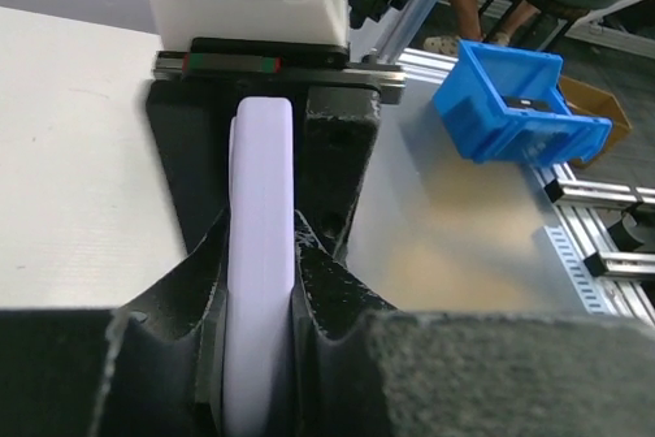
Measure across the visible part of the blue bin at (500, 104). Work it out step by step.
Physical size: about 26.3 cm
Opposite edges: (434, 95), (611, 123)
Size in pixels = sqrt((611 - 434)^2 + (123 - 95)^2) = 179 px
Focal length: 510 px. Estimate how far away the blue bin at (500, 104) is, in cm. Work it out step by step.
Distance = focal length * physical size / size in pixels = 510 * 26.3 / 179 = 74.9 cm
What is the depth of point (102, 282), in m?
0.48
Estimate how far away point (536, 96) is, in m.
0.91
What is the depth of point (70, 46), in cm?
66.4
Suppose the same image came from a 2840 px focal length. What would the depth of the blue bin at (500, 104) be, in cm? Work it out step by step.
Distance = focal length * physical size / size in pixels = 2840 * 26.3 / 179 = 417.3 cm
